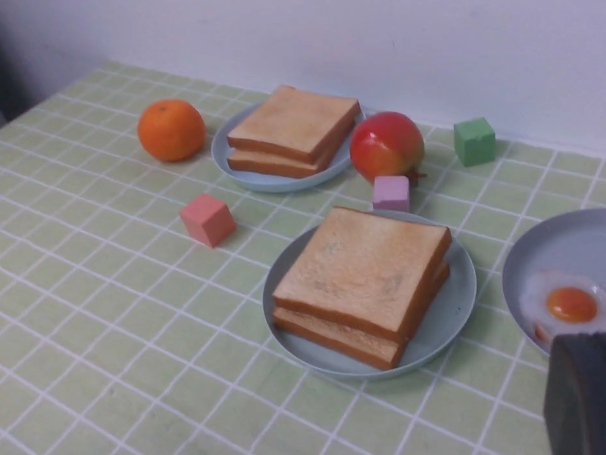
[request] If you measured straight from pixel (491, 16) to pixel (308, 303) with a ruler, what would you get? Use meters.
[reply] approx 0.343 meters
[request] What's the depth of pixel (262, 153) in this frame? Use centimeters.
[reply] That's 67.7 centimeters.
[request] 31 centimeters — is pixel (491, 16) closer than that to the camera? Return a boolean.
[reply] False
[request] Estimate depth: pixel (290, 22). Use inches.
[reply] I'd say 28.8 inches.
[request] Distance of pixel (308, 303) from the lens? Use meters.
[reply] I'd say 0.473 meters.
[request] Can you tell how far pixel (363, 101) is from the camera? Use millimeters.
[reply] It's roughly 747 millimeters from the lens.
